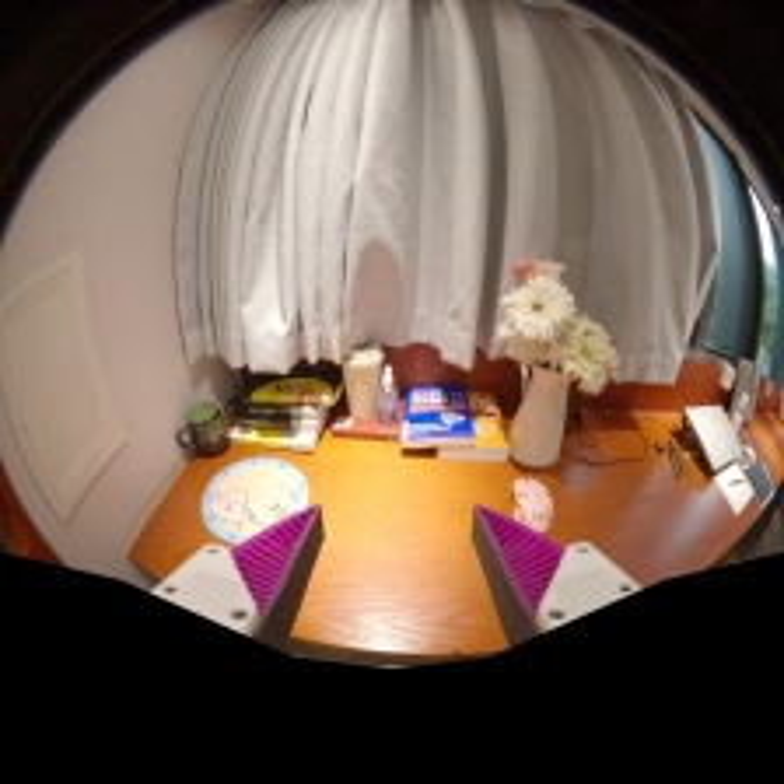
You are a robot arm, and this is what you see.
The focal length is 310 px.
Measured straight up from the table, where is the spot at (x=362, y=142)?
23.4 inches

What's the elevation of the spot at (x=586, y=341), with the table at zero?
11.1 inches

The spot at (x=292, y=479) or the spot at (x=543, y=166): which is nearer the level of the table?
The spot at (x=292, y=479)

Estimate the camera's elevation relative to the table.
16.8 inches

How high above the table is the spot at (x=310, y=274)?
14.0 inches

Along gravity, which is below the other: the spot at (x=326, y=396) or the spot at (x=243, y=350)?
The spot at (x=326, y=396)

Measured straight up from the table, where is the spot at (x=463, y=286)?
13.1 inches

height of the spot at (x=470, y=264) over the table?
14.6 inches

